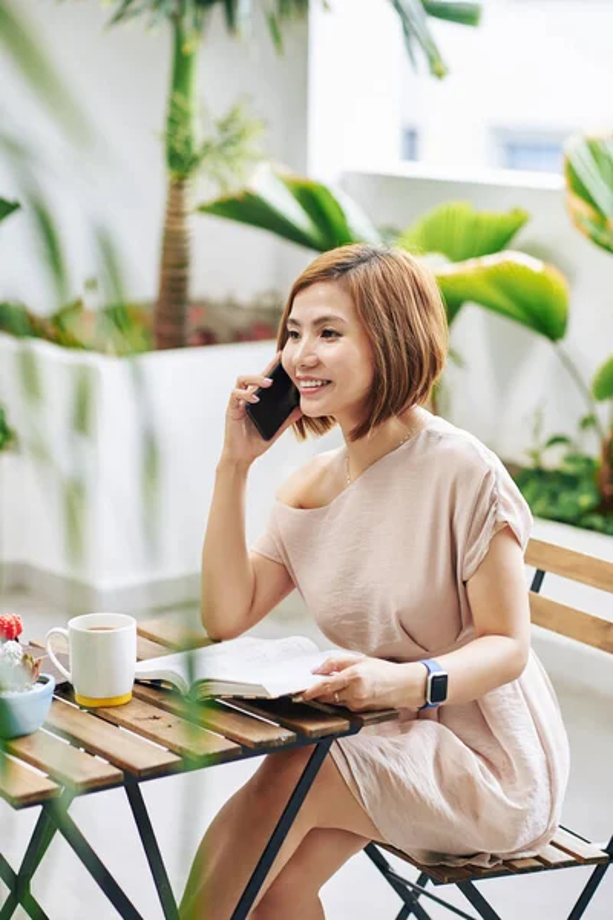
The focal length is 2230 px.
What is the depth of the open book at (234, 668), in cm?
254.3
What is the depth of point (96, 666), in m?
2.487
